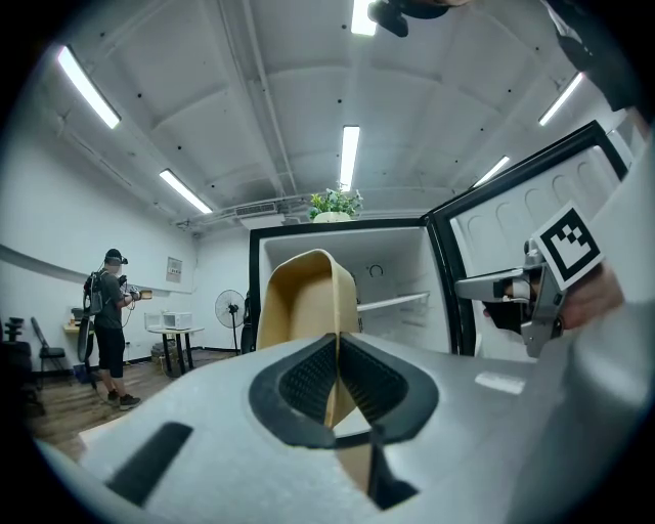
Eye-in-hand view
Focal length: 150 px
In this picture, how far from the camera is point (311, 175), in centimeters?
296.7 cm
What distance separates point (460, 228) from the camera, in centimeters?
24.5 cm
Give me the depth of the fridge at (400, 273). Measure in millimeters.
456 mm
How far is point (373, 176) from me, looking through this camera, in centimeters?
325.9 cm
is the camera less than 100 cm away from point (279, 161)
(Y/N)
N
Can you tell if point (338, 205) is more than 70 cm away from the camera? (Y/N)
N
